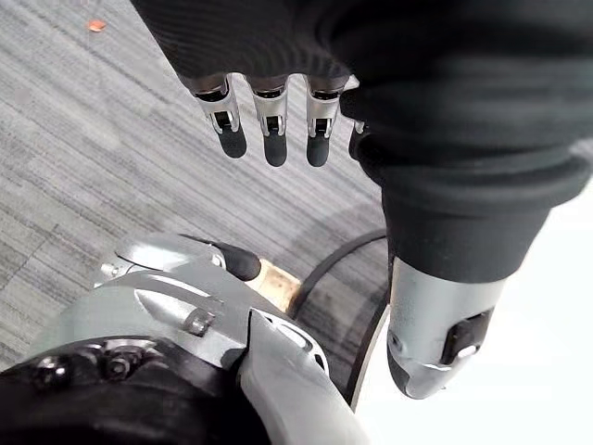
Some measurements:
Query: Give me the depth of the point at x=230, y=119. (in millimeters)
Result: 157 millimeters
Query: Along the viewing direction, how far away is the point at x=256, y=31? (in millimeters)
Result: 69 millimeters
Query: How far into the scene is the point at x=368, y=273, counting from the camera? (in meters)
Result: 0.648 meters
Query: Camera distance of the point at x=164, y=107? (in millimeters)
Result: 618 millimeters
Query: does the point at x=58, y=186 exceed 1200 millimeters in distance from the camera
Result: No
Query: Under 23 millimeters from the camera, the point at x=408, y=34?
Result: No
